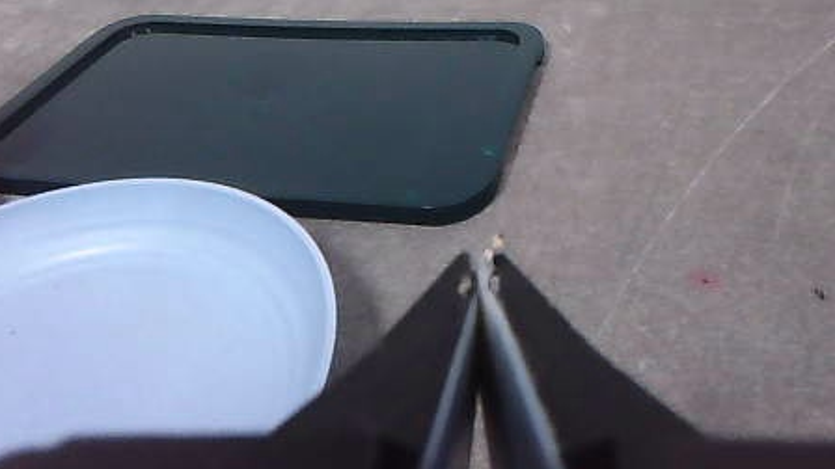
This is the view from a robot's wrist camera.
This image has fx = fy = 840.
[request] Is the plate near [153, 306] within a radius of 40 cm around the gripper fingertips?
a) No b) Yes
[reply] b)
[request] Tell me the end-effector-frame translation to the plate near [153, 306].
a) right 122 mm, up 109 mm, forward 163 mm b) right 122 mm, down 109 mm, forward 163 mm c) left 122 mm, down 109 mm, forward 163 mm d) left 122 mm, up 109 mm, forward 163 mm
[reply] c)
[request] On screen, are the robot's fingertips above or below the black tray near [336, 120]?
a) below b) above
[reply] a)
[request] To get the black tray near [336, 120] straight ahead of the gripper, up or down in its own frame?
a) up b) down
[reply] b)
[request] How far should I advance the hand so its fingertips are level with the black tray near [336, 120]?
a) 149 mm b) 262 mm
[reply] b)
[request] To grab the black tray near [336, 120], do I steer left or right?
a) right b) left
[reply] b)
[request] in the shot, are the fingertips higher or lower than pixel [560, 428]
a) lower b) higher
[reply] b)
